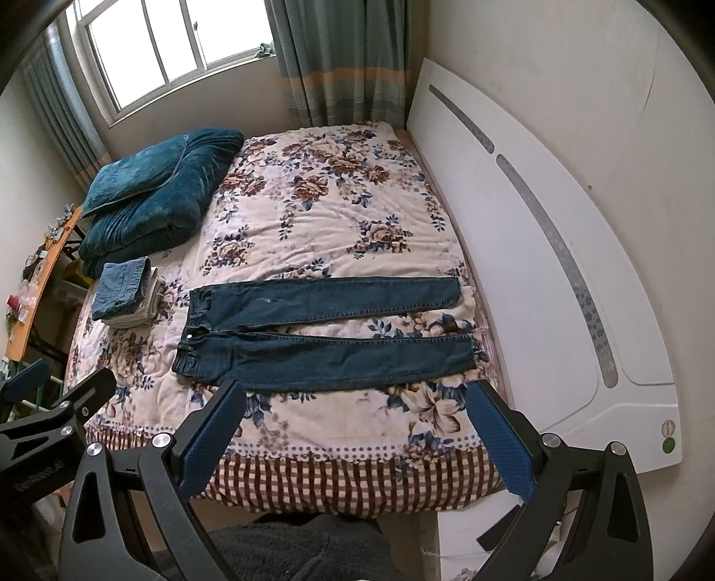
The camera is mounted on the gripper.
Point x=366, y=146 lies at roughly 119.4 centimeters from the camera.
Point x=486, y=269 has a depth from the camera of 79.5 centimeters.
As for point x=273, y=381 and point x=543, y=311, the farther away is point x=273, y=381.
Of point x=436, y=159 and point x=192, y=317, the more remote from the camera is point x=436, y=159.
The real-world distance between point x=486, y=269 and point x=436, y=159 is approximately 57.4 centimeters.
